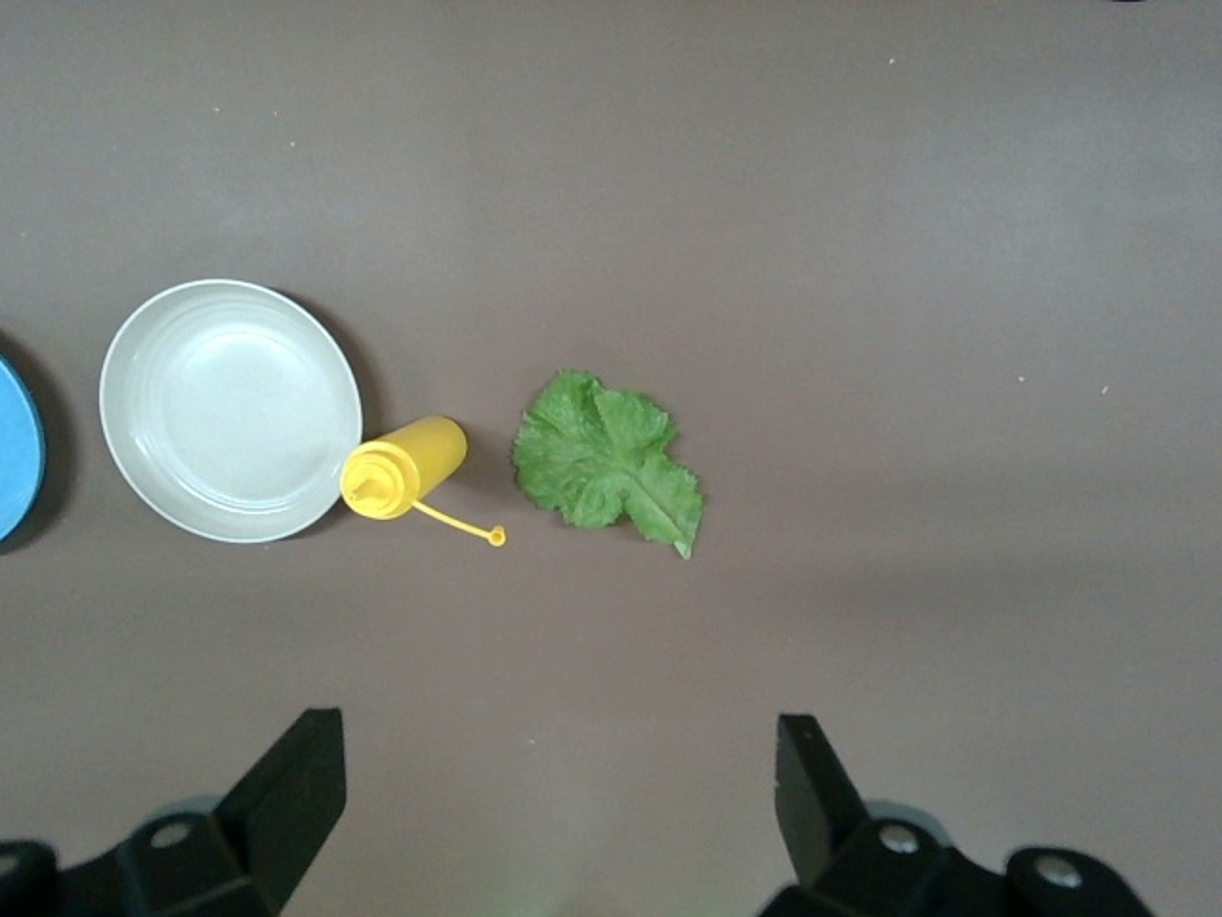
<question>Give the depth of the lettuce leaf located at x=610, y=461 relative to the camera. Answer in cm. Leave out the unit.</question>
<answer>56.3</answer>
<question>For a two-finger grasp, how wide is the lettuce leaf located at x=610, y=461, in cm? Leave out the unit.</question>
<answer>14.4</answer>
